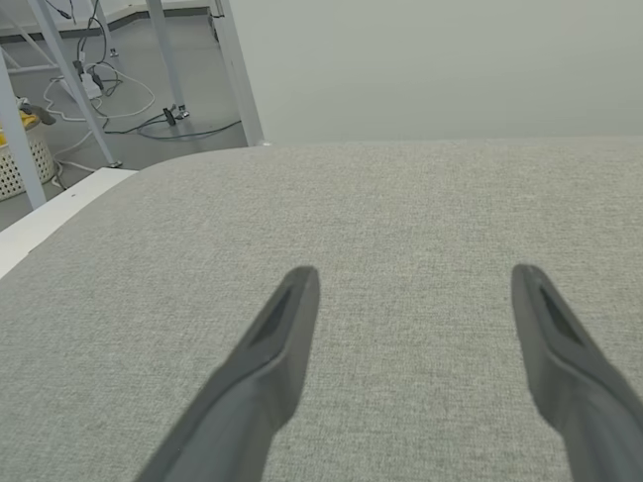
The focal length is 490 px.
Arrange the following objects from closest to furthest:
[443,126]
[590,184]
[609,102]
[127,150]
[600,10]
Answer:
[590,184], [600,10], [609,102], [443,126], [127,150]

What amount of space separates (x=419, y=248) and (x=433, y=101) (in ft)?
1.372

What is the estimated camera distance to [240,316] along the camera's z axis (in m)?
0.272

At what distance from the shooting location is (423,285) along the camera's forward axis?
25.8 cm

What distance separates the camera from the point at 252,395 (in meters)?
0.075

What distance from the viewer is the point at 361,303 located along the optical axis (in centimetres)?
25.8

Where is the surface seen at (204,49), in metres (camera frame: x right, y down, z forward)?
(-0.535, -0.899, 2.365)

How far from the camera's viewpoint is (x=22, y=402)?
0.850 feet

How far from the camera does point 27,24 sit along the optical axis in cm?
281.9

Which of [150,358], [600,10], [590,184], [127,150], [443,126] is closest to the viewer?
[150,358]

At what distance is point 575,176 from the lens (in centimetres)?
32.2

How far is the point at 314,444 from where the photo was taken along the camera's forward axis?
0.662ft

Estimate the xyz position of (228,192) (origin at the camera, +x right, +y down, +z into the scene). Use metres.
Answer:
(-0.072, -0.039, 0.399)

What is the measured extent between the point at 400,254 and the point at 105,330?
17.2 centimetres

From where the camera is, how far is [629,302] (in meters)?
0.218

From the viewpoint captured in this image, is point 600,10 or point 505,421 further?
point 600,10

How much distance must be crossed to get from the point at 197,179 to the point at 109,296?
0.150m

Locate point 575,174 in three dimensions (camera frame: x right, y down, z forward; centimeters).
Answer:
(18.2, -4.9, 32.5)

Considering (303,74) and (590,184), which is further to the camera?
(303,74)

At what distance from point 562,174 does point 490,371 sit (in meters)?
0.189

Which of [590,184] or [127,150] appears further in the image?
[127,150]

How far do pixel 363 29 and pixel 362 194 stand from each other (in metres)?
0.356

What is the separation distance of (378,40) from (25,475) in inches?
22.49
